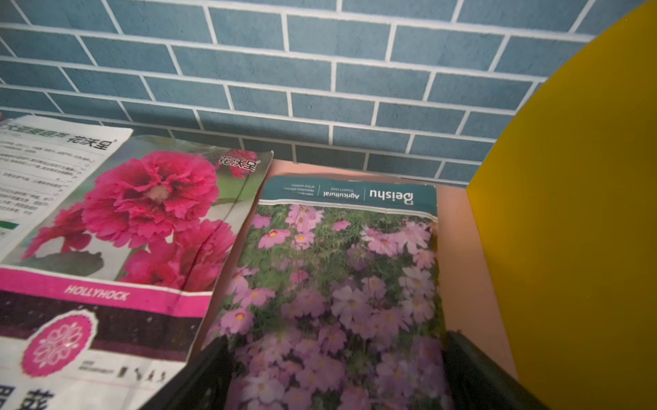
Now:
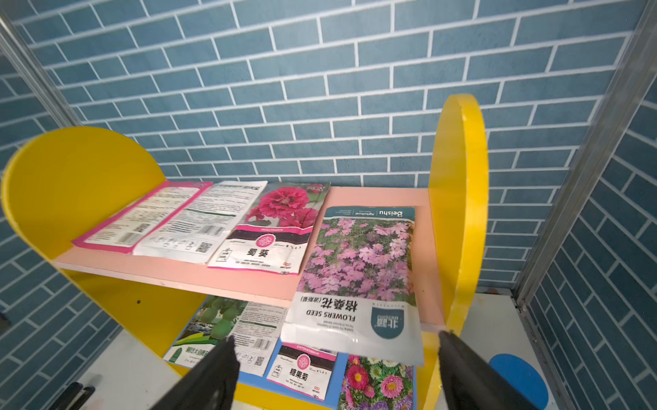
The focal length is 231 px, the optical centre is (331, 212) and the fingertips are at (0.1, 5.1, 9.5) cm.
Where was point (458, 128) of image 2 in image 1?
out of view
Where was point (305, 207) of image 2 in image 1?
[205, 217]
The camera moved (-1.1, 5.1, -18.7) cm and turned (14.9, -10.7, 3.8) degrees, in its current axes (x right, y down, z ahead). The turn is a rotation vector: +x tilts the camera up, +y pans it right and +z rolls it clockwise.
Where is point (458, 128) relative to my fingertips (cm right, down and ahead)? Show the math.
Same point in image 1: out of view, so can't triangulate
Estimated depth: about 17.5 cm
Right of the camera: about 9.6 cm
Down from the camera: about -5.9 cm
From the fingertips = (right, down, depth) - fingertips = (9.6, -5.9, 17.5) - (0.1, 5.1, 9.5) = (9.5, -11.0, 8.0) cm
Would the fingertips close on that exact spot? no
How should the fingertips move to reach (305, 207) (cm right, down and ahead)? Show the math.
Same point in image 1: (205, 217)
Lens distortion: small
Corrected for the turn = (205, 217) rotated by (-14.9, 10.7, -3.8) degrees = (255, 283)
Shift in y = 283 - 207 = 76 px
Pixels from centre = 283 - 212 = 71 px
Depth = (focal length * move down - pixels from centre * move ahead) / shift = (231 * 5.1 - 71 * (-18.7)) / 76 = (1178.1 - (-1327.7)) / 76 = 2505.8 / 76 = 33.0 cm
Right of the camera = (x - centre x) * depth / focal length = (305 - 331) * 33.0 / 231 = -3.7 cm
Down from the camera = (y - centre y) * depth / focal length = (207 - 212) * 33.0 / 231 = -0.7 cm
From the fingertips = (right, down, depth) - fingertips = (-3.7, -0.7, 33.0) - (0.1, 5.1, 9.5) = (-3.8, -5.8, 23.5) cm
Would the fingertips close on that exact spot? no
